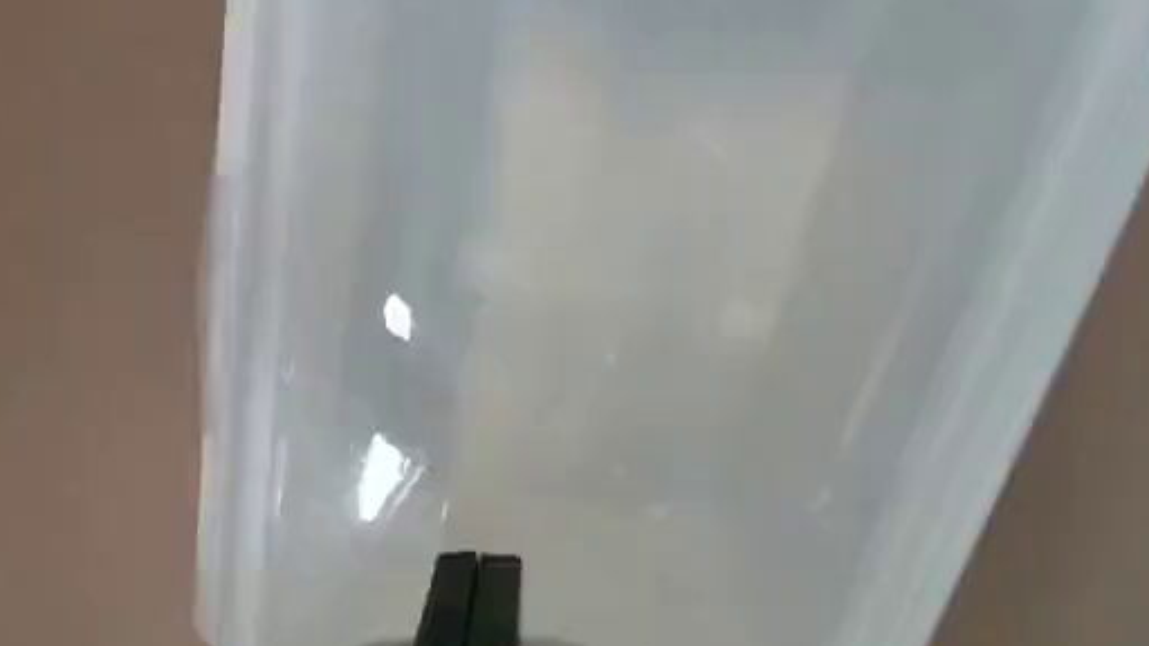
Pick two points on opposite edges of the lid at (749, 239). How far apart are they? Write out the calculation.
True size ≈ 27.8 cm
Opposite edges: (212, 200), (1103, 265)
Apparent size = √((1103 − 212)² + (265 − 200)²) = 893 px
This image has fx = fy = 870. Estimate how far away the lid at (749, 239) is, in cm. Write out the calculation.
Depth = focal length × true size ÷ apparent size = 870 × 27.8 ÷ 893 = 27.1 cm
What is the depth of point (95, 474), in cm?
32.1
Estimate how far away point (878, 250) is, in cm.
27.8
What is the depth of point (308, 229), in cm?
27.7
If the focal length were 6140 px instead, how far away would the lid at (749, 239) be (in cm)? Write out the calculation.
Depth = focal length × true size ÷ apparent size = 6140 × 27.8 ÷ 893 = 191.1 cm
